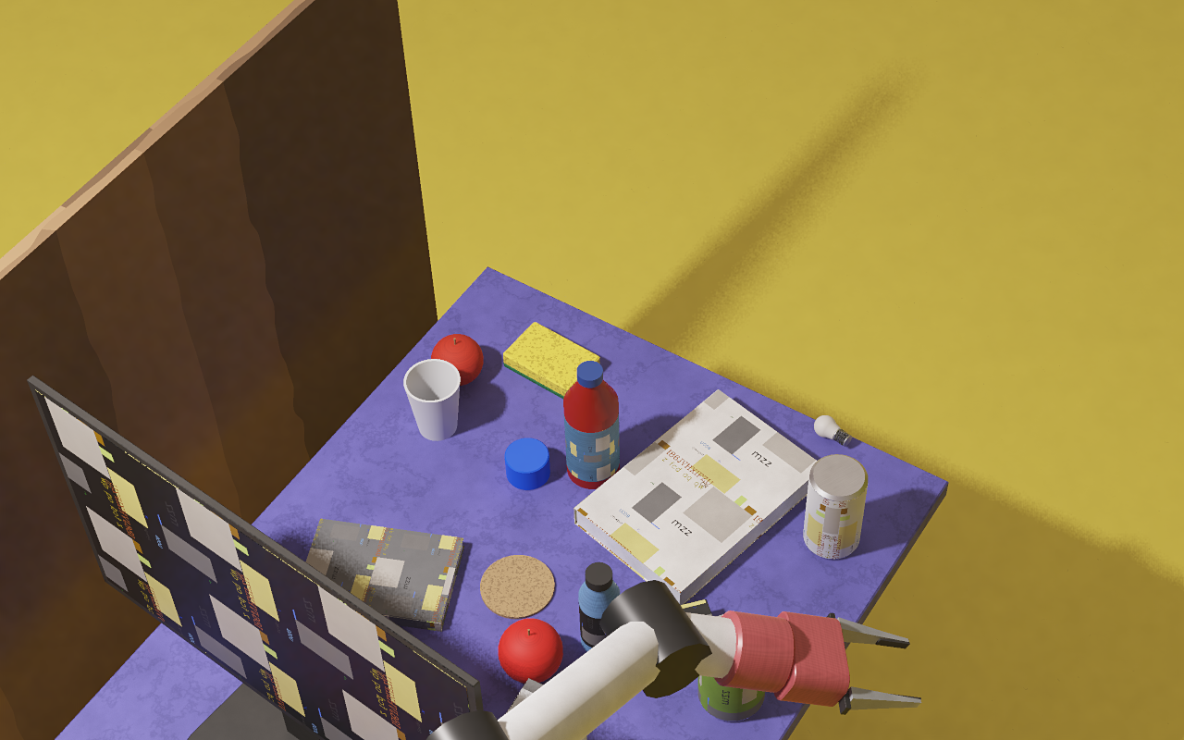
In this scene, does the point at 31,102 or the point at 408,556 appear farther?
the point at 31,102

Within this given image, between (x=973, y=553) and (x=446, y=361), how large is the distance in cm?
100.9

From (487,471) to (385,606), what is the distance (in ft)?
0.757

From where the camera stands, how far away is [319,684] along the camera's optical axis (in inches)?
74.57

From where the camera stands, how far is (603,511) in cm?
224.7

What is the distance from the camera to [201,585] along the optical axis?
1.933m

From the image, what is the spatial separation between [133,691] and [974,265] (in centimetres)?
177.0

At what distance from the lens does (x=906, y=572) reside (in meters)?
2.943

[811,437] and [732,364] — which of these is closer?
[811,437]

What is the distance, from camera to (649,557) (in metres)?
2.205

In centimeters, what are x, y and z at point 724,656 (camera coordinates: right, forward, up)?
(12.4, 180.0, -26.8)

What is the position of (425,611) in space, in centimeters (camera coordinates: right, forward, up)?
(-18.8, 218.1, -27.4)

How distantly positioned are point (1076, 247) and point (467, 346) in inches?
55.93

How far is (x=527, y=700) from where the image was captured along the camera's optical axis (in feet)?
5.415

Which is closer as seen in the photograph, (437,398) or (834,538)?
(834,538)

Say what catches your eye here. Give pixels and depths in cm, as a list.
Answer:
- book (697, 496): 225.9 cm
- bottle (591, 427): 221.7 cm

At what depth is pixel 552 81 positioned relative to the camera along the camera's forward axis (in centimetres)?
368.1

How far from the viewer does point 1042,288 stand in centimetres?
331.2
